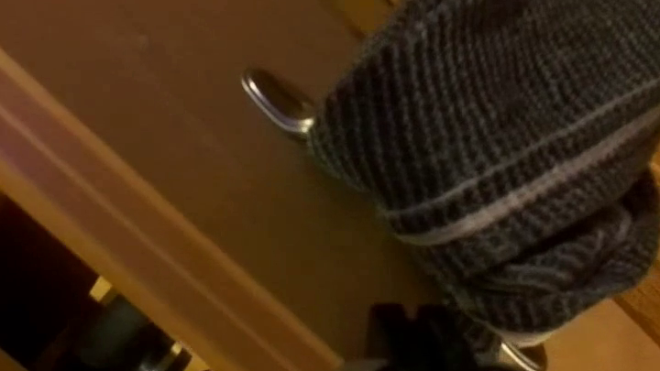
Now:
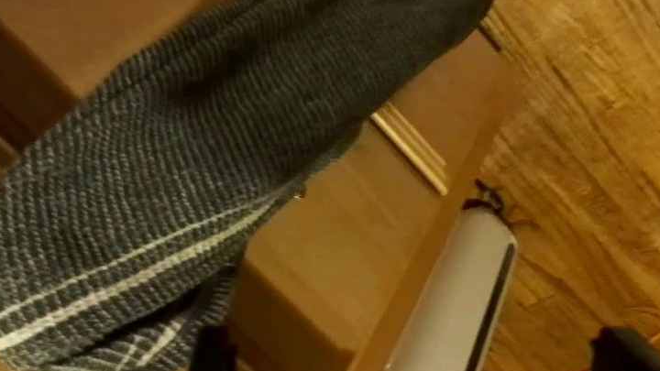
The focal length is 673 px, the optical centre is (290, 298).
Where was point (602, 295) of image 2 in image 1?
out of view
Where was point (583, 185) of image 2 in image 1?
out of view
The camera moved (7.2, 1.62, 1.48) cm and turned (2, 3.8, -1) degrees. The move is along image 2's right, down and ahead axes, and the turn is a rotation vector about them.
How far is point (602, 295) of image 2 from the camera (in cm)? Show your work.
Match in image 1: out of view, so can't triangulate
Depth by eye ≈ 107.5 cm
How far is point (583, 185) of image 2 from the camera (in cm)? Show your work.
Match in image 1: out of view, so can't triangulate
Depth by eye ≈ 97.5 cm
